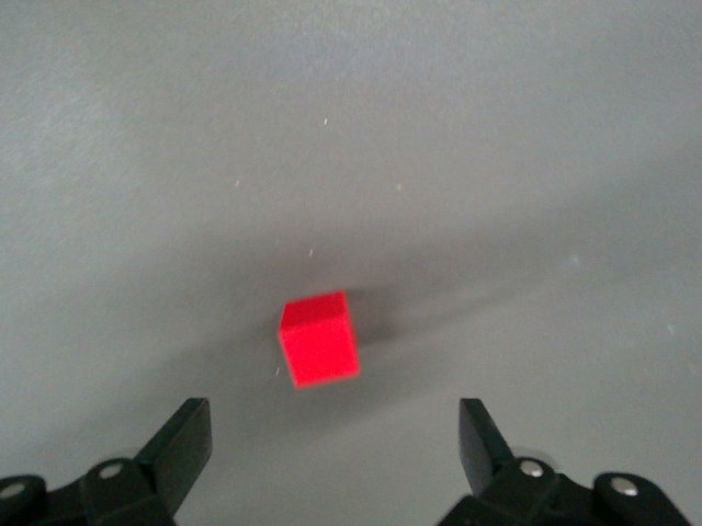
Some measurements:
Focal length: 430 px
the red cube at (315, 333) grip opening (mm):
37
